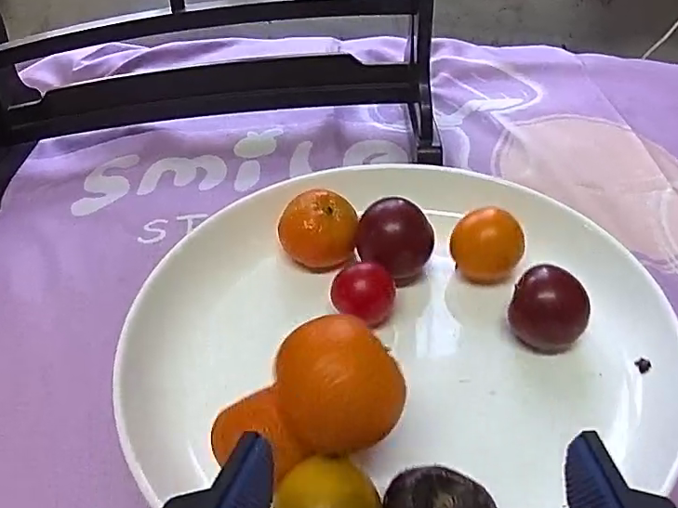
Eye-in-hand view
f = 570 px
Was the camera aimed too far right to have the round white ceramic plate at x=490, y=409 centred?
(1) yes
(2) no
(2) no
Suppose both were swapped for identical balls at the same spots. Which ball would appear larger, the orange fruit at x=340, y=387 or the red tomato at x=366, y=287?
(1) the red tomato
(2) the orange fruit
(2) the orange fruit
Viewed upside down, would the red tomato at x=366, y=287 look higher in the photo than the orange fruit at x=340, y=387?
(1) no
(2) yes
(1) no
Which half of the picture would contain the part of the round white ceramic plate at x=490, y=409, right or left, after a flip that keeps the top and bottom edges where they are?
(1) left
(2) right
(1) left
